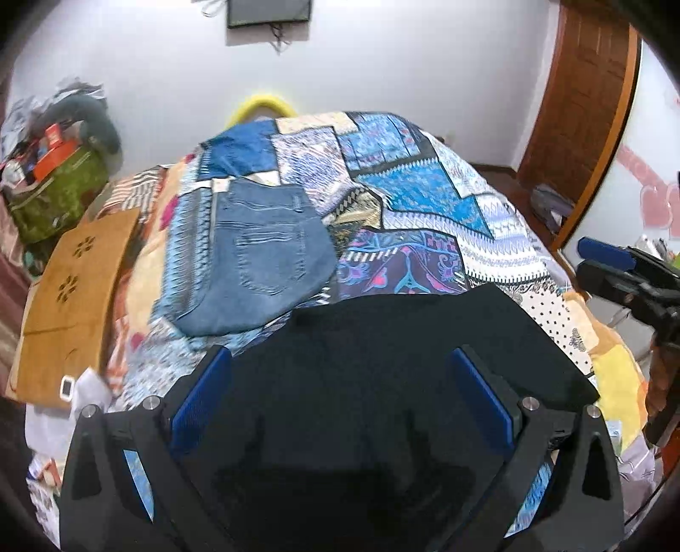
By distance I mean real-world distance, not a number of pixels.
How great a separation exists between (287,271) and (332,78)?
130.2 centimetres

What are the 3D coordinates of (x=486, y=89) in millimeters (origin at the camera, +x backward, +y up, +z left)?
(-1338, 1360, -1069)

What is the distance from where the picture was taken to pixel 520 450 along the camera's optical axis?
0.047 m

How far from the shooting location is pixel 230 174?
1.744 feet

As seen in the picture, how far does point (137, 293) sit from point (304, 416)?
34.8cm

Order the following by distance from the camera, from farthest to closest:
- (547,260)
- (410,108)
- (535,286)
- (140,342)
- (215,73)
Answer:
(410,108) > (215,73) > (547,260) > (535,286) > (140,342)

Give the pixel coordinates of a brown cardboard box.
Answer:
(72, 297)

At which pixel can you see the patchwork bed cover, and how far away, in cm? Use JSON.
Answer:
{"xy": [425, 191], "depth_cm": 46.3}

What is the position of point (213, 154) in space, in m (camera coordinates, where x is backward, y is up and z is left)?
(-0.560, 0.306, 0.327)

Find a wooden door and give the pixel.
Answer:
(582, 106)

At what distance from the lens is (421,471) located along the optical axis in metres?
0.143

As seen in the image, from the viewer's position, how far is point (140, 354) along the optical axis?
255 millimetres

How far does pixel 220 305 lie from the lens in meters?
0.345

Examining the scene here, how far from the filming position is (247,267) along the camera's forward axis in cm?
39.7

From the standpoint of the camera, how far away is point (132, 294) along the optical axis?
327 millimetres

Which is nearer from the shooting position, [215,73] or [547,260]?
[547,260]

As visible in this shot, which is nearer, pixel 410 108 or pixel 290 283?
pixel 290 283

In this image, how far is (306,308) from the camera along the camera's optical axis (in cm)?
26.4

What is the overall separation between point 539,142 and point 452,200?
2049 millimetres

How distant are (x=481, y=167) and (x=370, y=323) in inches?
89.55
